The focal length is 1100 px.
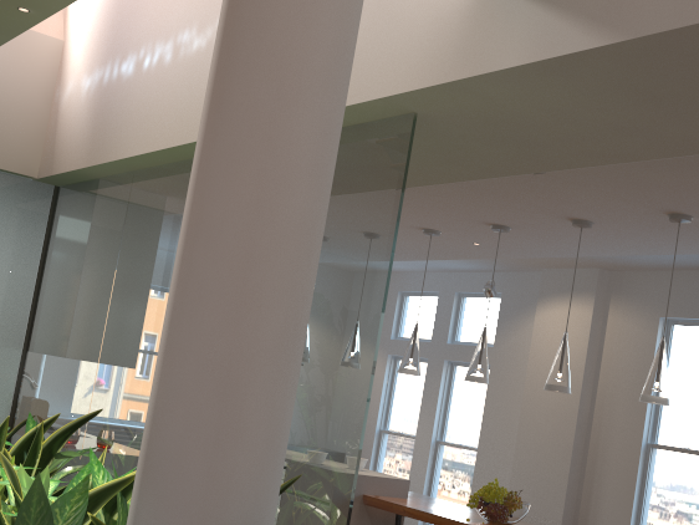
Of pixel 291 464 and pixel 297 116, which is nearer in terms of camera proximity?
pixel 297 116

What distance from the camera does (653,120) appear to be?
3.24 meters

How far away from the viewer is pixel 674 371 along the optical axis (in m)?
8.44

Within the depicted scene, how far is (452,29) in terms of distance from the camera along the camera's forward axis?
3.28 meters

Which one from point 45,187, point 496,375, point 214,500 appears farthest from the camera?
point 496,375

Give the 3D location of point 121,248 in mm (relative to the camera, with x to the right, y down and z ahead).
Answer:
(-1131, -68, 5585)

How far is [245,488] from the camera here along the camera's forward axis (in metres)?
2.41

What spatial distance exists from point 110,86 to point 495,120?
2809mm

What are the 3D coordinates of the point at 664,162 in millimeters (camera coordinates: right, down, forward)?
(1355, -431, 4684)

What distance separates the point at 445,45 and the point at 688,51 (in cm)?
85

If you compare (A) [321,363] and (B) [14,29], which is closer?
(A) [321,363]

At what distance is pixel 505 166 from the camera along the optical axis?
13.6ft

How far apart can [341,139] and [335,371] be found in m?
0.85

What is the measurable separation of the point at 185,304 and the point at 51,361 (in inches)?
153

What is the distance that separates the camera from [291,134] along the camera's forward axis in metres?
2.49

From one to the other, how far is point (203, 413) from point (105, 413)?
3068 millimetres

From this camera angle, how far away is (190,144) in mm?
4786

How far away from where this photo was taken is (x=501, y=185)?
5721mm

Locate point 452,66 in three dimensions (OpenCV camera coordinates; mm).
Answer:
(302, -573, 3243)

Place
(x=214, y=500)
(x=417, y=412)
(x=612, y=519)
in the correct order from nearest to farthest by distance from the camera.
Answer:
(x=214, y=500), (x=612, y=519), (x=417, y=412)

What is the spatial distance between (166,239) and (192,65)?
2.63ft

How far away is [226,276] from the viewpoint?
2438 millimetres

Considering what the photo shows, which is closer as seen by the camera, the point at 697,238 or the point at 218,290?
the point at 218,290
